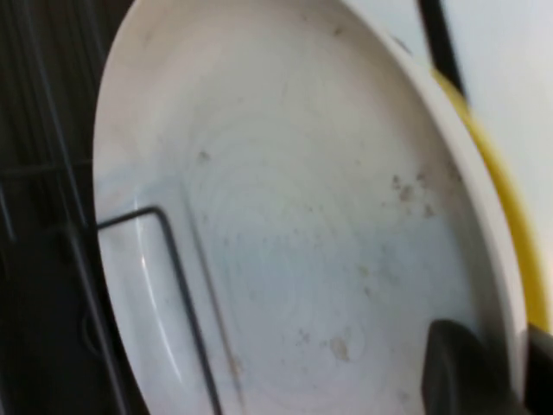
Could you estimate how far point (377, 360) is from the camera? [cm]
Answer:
17.1 cm
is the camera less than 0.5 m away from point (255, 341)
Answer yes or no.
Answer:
yes
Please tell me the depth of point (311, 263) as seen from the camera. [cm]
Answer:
18.5 cm
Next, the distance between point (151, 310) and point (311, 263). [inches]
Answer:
4.0 in
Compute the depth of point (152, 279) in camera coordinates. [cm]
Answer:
25.2 cm
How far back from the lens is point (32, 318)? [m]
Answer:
0.245 m
